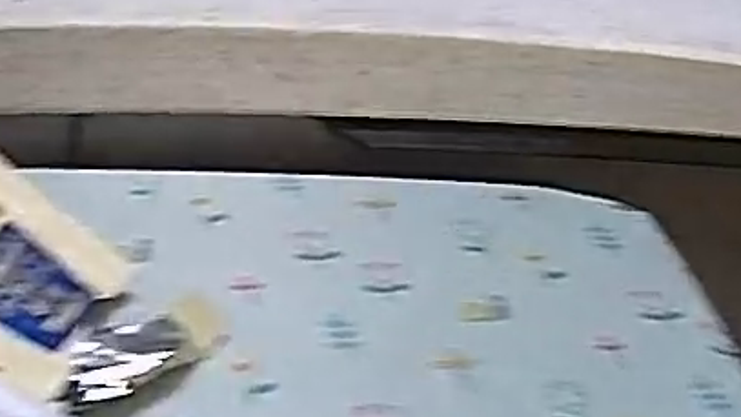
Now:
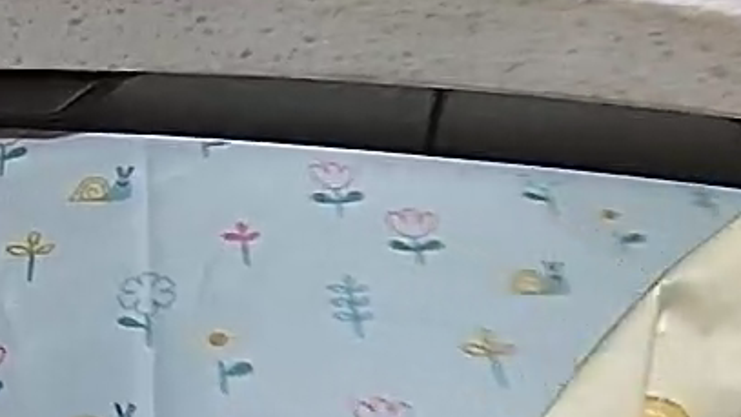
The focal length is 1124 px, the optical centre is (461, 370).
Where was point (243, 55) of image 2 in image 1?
out of view
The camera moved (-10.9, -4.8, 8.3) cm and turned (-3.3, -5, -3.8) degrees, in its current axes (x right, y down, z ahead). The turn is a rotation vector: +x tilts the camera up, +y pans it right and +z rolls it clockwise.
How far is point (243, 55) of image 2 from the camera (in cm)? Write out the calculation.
Same point in image 1: out of view, so can't triangulate
Depth ≈ 32.8 cm
